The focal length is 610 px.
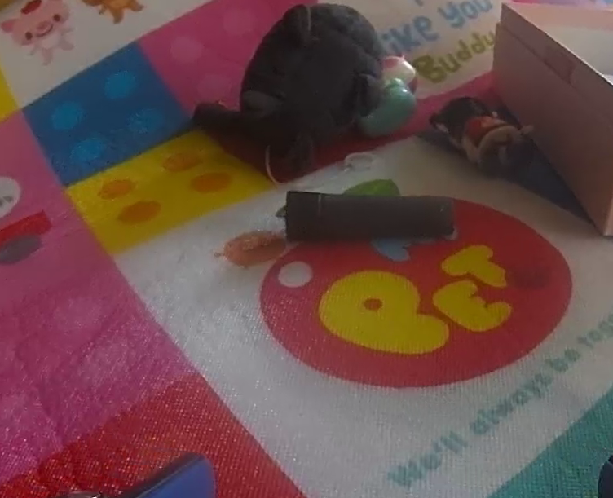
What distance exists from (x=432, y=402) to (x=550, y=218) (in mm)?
134

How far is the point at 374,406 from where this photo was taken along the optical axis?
19.4cm

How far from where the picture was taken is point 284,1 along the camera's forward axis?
435mm

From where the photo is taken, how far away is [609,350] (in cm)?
20.4

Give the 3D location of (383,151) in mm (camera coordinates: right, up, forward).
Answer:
(44, 57, 352)

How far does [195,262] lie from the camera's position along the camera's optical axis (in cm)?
27.4

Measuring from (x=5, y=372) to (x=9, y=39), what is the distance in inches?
11.87

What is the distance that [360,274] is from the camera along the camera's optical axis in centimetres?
25.5

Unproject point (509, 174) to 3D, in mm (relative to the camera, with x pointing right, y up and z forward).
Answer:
(109, 42, 319)

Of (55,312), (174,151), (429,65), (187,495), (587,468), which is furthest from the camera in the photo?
(429,65)

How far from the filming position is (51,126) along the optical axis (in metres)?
0.395

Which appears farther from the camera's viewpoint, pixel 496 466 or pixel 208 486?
pixel 496 466

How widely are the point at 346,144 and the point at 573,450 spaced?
237 mm

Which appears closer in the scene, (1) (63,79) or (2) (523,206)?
(2) (523,206)

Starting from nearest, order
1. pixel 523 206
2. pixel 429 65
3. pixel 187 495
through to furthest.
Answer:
pixel 187 495, pixel 523 206, pixel 429 65

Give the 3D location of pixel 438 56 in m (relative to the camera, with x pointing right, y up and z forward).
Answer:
(0.094, 0.145, 0.433)

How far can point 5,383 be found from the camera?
0.221 meters

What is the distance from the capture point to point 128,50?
1.372ft

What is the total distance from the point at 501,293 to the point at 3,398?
20.4cm

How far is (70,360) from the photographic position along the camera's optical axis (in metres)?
0.228

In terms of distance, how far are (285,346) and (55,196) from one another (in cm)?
20.3

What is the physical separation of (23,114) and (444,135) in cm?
29.1
